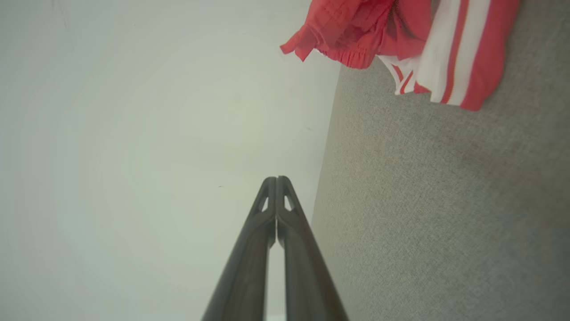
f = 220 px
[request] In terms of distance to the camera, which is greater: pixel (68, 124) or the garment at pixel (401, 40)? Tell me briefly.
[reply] Probably pixel (68, 124).
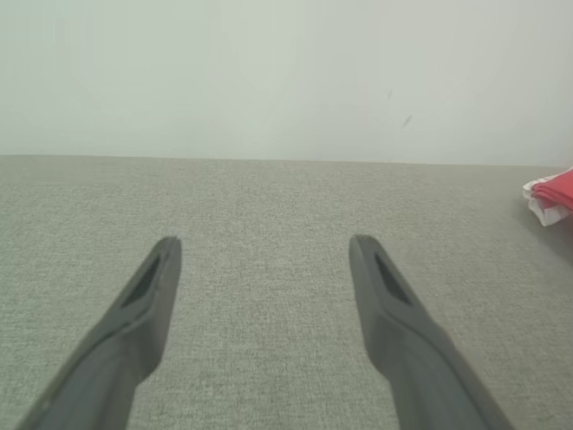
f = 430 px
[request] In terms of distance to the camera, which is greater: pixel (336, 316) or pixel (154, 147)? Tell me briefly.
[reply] Probably pixel (154, 147).
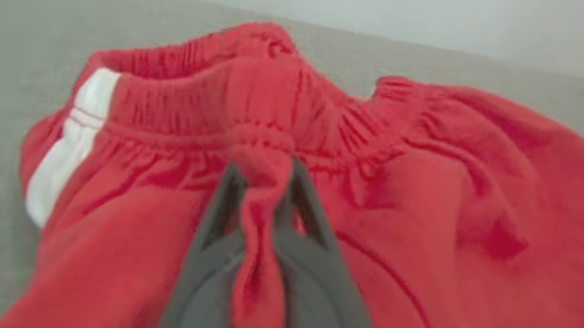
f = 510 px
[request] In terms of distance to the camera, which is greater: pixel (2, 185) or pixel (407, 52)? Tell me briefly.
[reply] Probably pixel (407, 52).
